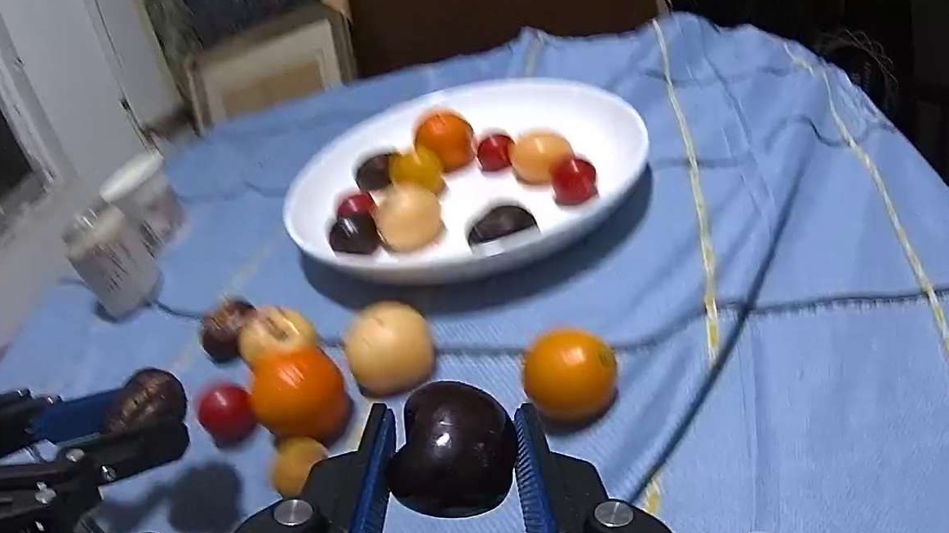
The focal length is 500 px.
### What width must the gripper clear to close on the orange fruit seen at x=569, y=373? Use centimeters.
3.8 cm

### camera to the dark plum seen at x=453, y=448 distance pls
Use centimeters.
10.6 cm

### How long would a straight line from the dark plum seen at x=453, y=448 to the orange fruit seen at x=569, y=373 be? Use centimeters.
8.8 cm

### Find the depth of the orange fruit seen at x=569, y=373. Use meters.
0.183 m

